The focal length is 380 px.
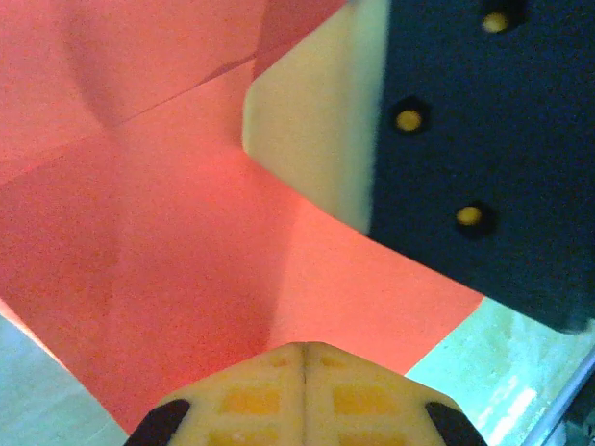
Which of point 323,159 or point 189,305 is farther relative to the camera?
point 189,305

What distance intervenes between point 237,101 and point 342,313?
0.07 meters

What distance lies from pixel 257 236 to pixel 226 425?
45mm

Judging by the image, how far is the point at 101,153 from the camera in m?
0.07

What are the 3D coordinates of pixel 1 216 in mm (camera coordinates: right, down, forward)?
(-51, -1, 65)

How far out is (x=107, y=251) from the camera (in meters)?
0.07

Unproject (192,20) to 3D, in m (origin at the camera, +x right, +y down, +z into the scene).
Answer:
(-0.021, -0.041, 0.076)

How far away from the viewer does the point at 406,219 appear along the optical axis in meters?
0.06

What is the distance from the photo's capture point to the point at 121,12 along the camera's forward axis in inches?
2.73

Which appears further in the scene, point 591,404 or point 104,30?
point 591,404

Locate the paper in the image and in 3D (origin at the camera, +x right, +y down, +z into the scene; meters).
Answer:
(166, 240), at (-0.028, 0.004, 0.082)

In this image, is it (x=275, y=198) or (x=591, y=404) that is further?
(x=591, y=404)

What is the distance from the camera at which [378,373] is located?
74 millimetres

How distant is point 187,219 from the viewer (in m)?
0.08

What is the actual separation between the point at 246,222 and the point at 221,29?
43 mm

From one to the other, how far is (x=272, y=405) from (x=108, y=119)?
0.06 meters

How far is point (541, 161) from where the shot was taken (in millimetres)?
50

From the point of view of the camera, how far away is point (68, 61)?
0.219 ft
